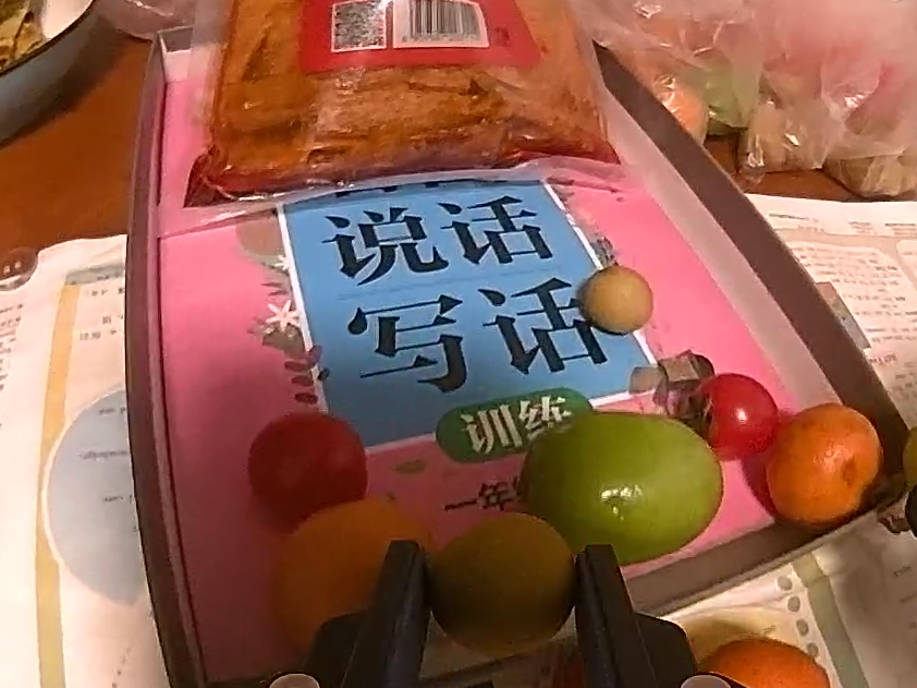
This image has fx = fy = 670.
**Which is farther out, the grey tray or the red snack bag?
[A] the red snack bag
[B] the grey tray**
[A]

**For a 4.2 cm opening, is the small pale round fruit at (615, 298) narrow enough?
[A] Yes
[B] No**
[A]

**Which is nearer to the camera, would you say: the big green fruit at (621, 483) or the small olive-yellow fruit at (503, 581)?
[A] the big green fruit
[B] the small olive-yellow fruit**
[B]

